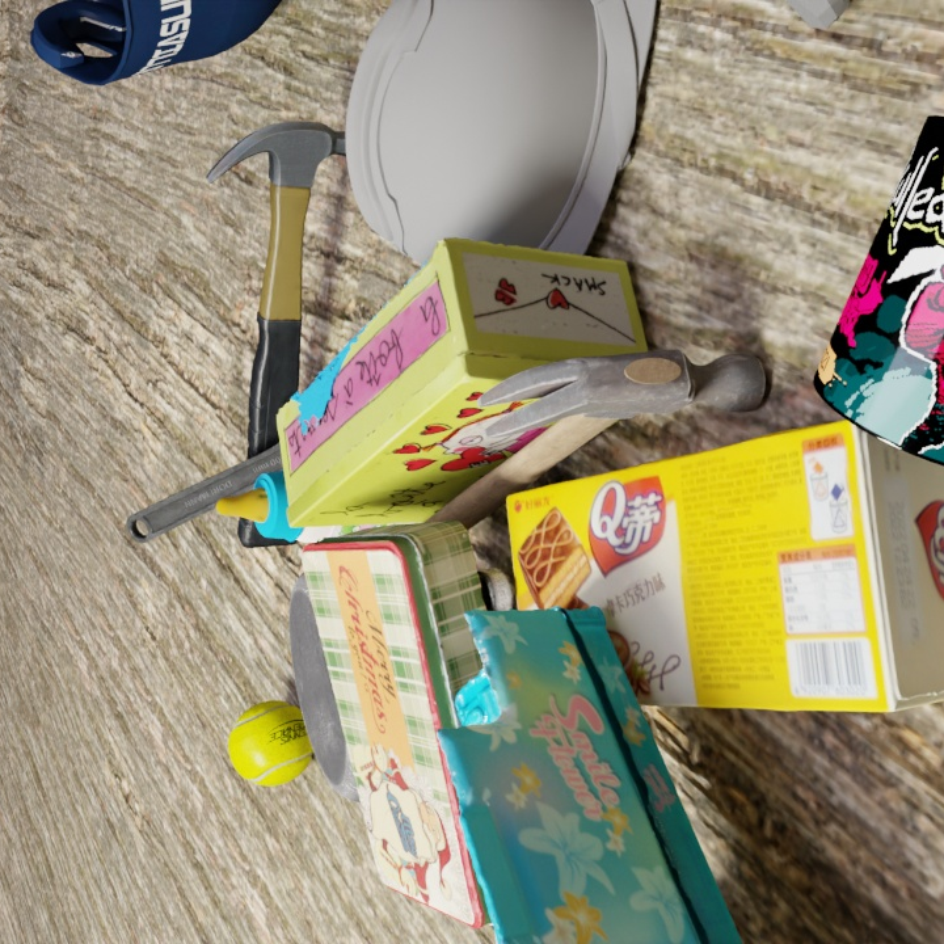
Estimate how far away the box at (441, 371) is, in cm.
66.5
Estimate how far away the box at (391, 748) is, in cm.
64.2
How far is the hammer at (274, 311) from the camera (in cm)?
88.5
